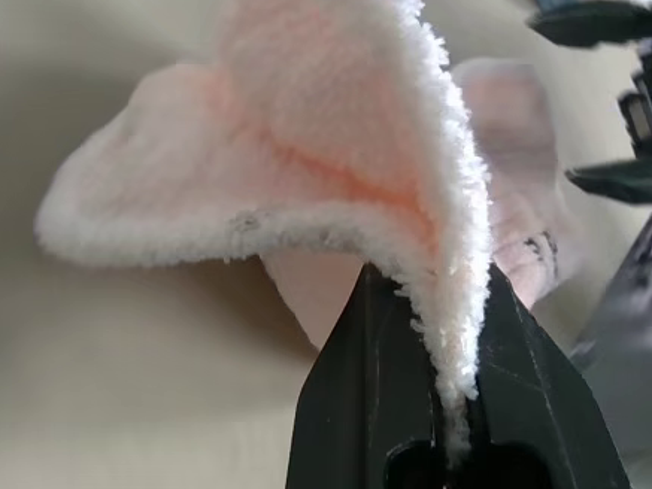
The distance from the camera to the spot at pixel (396, 212) is 7.3 centimetres.
From where the picture was taken, the cloth located at (324, 148) is about 9.0 centimetres away.
A straight line from the spot at pixel (49, 445) to the cloth located at (324, 148) would be 10.0 centimetres long.
